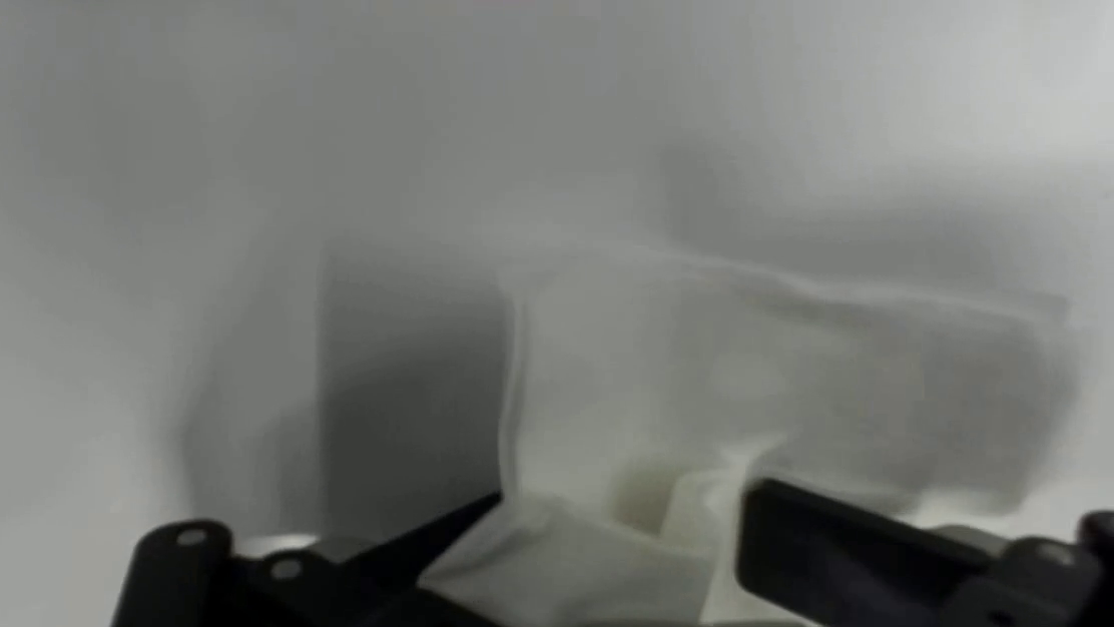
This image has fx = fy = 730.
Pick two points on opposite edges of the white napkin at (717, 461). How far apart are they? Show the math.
Physical span ≈ 10.4 cm
Edges: (502, 435), (1021, 498)
Apparent span = sqrt((1021 - 502)^2 + (498 - 435)^2) = 523 px
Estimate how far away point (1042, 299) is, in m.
0.131
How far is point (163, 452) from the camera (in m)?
0.130
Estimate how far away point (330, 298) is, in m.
0.122
